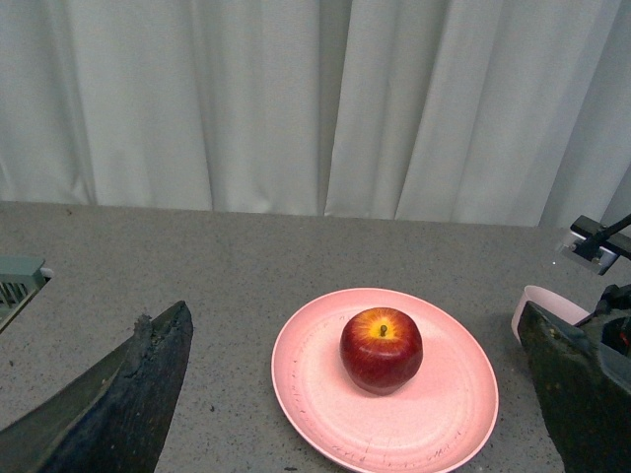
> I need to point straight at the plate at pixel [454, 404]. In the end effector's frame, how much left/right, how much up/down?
0.128 m to the right, then 0.267 m down
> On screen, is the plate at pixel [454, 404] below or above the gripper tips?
Below
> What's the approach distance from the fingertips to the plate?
Roughly 0.176 m
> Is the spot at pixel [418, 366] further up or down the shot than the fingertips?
Down
